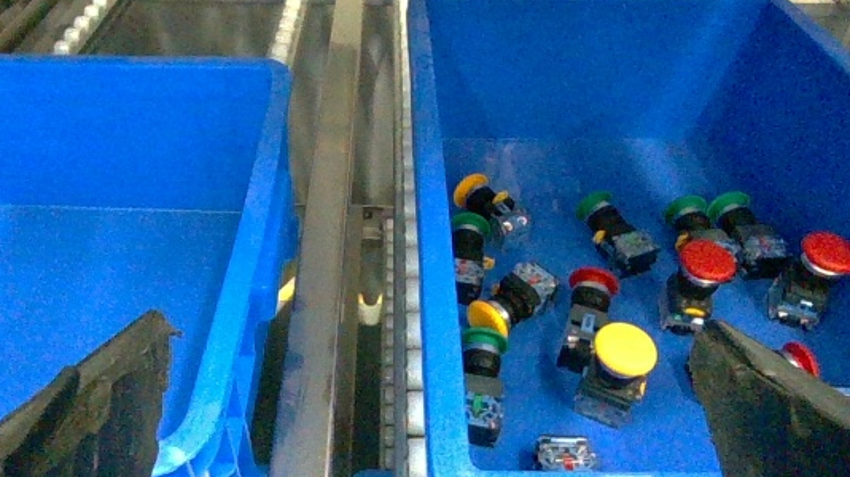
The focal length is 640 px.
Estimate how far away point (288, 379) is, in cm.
43.1
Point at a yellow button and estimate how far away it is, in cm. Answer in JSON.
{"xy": [626, 352], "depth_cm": 41.8}
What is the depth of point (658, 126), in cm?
71.2
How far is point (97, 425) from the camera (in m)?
0.077
